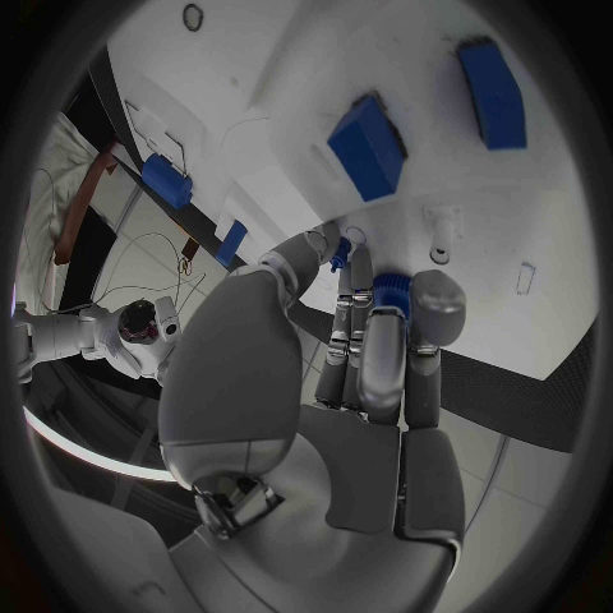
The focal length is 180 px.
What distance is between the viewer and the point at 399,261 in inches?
4.09

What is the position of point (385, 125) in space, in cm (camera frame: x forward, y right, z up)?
(3.9, 2.4, 4.6)

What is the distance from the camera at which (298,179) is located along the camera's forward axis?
0.084 meters

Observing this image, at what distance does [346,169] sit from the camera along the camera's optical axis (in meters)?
0.045

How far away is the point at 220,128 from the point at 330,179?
78 millimetres

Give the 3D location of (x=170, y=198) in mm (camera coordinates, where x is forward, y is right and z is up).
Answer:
(139, -154, 96)

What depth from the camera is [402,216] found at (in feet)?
0.245

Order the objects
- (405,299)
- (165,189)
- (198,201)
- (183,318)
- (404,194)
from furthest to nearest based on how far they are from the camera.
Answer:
(183,318), (198,201), (165,189), (405,299), (404,194)

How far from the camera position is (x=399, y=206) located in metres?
0.071

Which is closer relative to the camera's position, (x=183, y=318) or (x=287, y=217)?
(x=287, y=217)

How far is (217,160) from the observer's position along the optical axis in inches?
4.19

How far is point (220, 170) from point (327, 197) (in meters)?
0.101

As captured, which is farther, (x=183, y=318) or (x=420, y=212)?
(x=183, y=318)

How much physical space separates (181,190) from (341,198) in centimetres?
17.6

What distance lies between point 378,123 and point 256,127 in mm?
67

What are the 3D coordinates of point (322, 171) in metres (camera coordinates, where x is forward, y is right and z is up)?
(0.071, 0.006, 0.051)

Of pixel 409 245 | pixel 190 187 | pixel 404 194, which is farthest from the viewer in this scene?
pixel 190 187

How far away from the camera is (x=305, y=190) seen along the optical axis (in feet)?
0.295

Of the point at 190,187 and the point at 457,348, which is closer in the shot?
the point at 457,348

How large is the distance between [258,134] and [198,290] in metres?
1.593

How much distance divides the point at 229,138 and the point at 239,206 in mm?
51

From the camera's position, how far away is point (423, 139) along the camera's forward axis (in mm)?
36

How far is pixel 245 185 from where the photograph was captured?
11.9 cm
